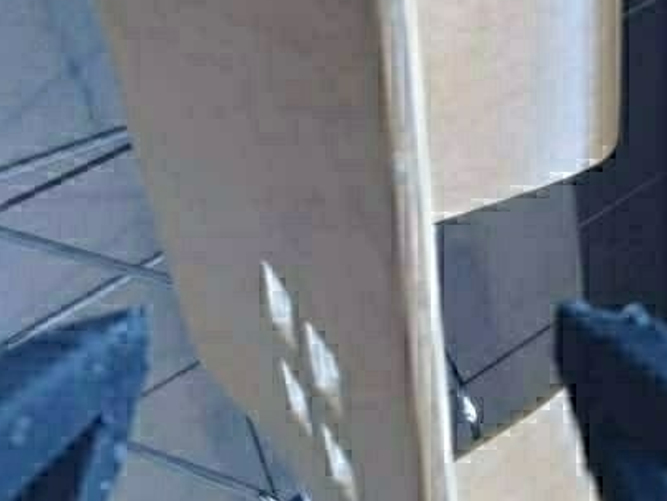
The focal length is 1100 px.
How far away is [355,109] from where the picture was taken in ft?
0.796

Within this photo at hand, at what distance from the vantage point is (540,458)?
3.095 feet

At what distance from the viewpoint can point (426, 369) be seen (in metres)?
0.244

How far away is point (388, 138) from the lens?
22.8 centimetres

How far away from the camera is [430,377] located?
0.807ft

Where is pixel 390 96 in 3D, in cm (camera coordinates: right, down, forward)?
(1.2, -3.1, 22.4)

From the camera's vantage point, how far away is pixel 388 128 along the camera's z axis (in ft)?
0.744

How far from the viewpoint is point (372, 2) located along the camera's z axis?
222 millimetres

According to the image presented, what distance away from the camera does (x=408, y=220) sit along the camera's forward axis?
23.1 centimetres

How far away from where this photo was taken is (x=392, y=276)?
0.241 meters
